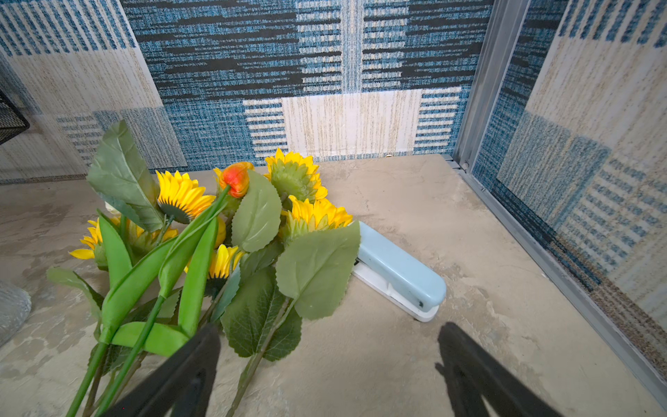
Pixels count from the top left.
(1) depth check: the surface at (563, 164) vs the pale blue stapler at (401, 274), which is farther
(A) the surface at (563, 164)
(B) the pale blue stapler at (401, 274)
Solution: A
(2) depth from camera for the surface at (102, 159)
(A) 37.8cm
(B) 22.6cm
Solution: B
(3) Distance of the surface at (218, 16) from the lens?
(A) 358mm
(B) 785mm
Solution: A
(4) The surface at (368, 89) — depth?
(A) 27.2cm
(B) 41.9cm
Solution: B
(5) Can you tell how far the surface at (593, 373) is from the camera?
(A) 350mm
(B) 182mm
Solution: B
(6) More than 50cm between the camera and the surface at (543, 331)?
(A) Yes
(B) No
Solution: B
